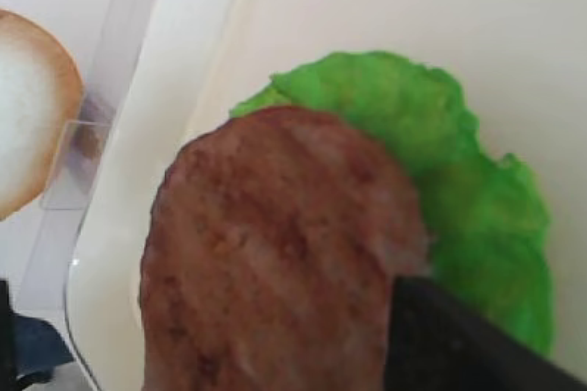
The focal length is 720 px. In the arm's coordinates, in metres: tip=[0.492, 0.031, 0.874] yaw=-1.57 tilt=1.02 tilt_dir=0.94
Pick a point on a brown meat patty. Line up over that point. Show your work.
Brown meat patty: at (277, 379)
Where the gripper would land: (331, 319)
Offset right in the image: about -0.011 m
Offset up in the image: about -0.013 m
Image right, in the arm's axes = (cos(yaw), sin(yaw)) = (cos(-1.57), sin(-1.57)) = (0.001, -1.000)
Image up, in the arm's axes = (-sin(yaw), cos(yaw)) = (1.000, 0.001)
Move = offset right * image right + offset up * image up = -0.011 * (0.001, -1.000) + (-0.013) * (1.000, 0.001) = (-0.013, 0.011) m
Goal = tip + move = (0.492, 0.031) + (-0.013, 0.011) = (0.479, 0.042) m
Distance to move = sqrt((-0.013)^2 + 0.011^2) = 0.017 m
Lined up before moving (within 0.02 m)? 0.017 < 0.02, so yes
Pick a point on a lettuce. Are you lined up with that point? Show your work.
Lettuce: at (486, 218)
Where the gripper would land: (331, 319)
Offset right in the image: about 0.018 m
Offset up in the image: about 0.021 m
Image right, in the arm's axes = (cos(yaw), sin(yaw)) = (cos(-1.57), sin(-1.57)) = (0.001, -1.000)
Image up, in the arm's axes = (-sin(yaw), cos(yaw)) = (1.000, 0.001)
Move = offset right * image right + offset up * image up = 0.018 * (0.001, -1.000) + 0.021 * (1.000, 0.001) = (0.021, -0.018) m
Goal = tip + move = (0.492, 0.031) + (0.021, -0.018) = (0.513, 0.013) m
Distance to move = sqrt(0.021^2 + (-0.018)^2) = 0.028 m
Lined up (within 0.02 m)? 0.028 >= 0.02, so no
